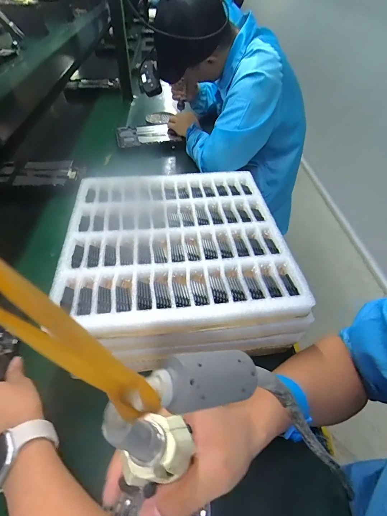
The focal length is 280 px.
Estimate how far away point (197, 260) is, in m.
0.438
